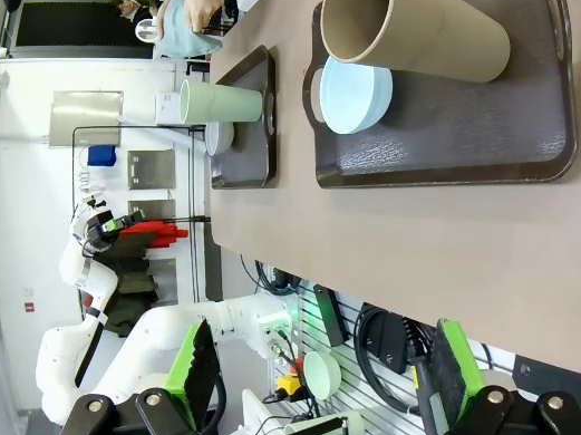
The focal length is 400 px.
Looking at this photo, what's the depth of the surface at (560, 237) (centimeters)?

28.7

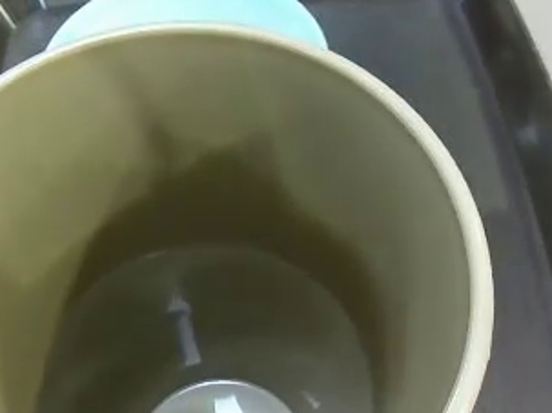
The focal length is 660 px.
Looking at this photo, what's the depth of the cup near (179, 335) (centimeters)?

15.5

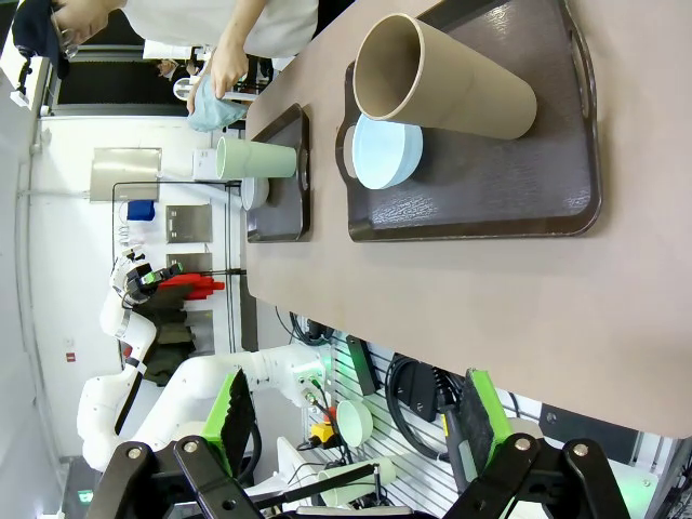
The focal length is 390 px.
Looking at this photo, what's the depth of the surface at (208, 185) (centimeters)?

407.0

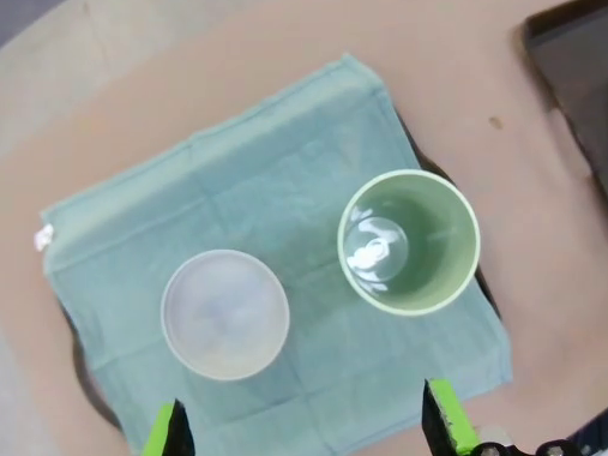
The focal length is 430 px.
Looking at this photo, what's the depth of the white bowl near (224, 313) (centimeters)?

38.8

